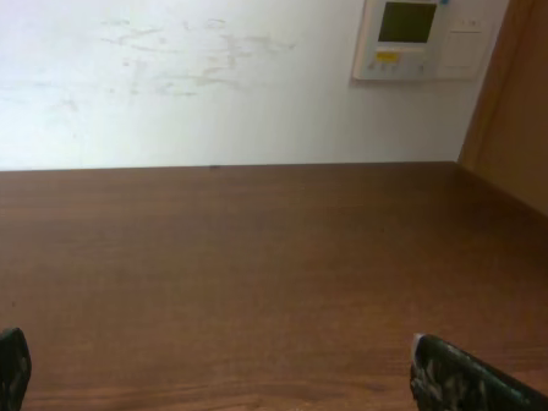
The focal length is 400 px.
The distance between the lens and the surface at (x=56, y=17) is 47.7 centimetres.
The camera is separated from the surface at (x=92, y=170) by 57.6 centimetres.
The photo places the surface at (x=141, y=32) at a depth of 51.6 centimetres.
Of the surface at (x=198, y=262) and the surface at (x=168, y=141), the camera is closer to the surface at (x=198, y=262).
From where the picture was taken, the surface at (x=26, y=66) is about 49.1 centimetres away.
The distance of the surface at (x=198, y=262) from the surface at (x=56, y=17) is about 36.8 centimetres.
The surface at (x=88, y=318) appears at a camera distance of 32.0 centimetres.
